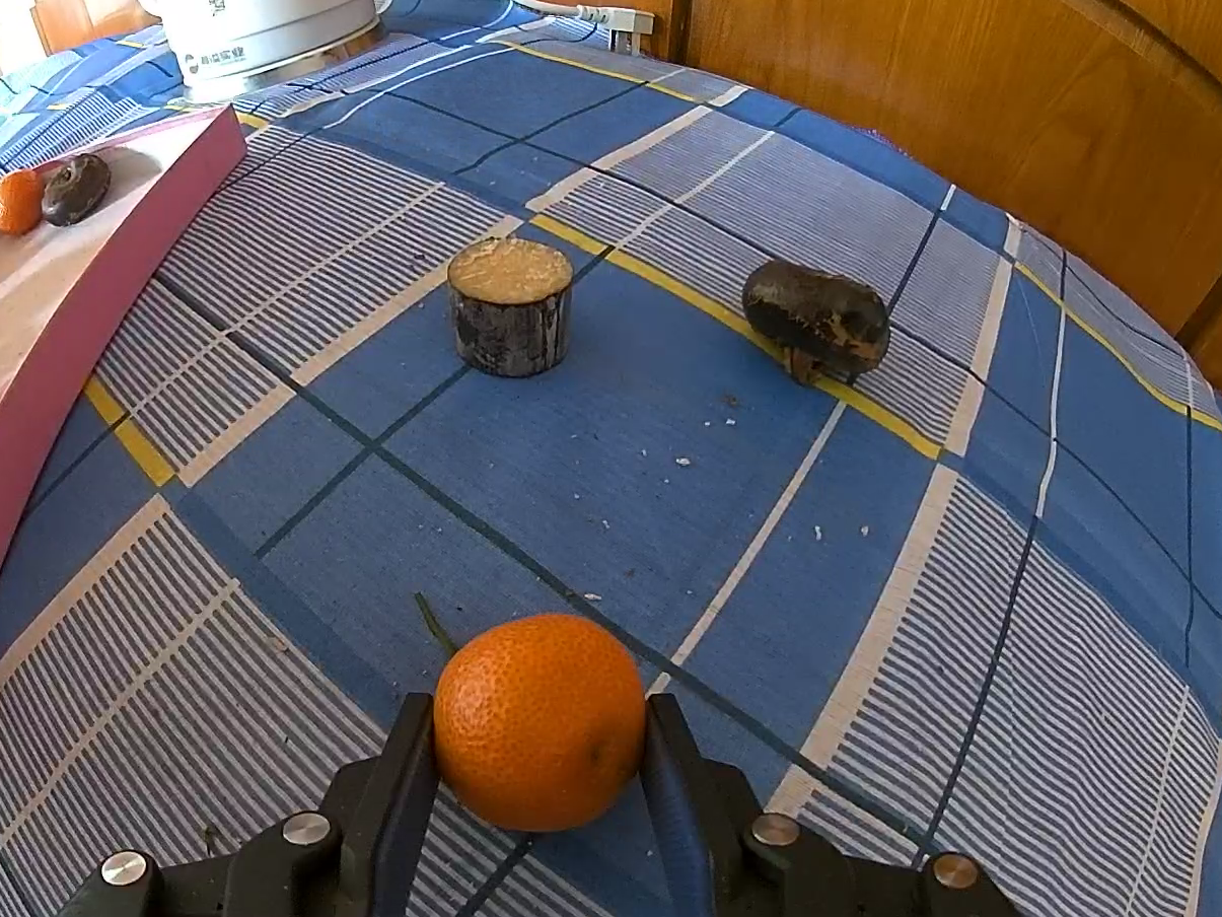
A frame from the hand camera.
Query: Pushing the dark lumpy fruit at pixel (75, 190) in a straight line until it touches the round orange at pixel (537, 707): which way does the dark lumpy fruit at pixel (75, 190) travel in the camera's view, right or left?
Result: right
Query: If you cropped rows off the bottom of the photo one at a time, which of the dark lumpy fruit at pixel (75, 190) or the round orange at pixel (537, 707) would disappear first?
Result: the round orange
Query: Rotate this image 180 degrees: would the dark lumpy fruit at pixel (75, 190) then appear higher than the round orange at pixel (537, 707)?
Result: no
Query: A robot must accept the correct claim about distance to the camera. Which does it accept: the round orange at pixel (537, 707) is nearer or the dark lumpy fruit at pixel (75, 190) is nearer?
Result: the round orange is nearer
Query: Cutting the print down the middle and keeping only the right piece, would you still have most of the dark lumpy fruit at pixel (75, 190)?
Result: no
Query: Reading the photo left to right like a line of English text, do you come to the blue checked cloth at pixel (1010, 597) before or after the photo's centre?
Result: after
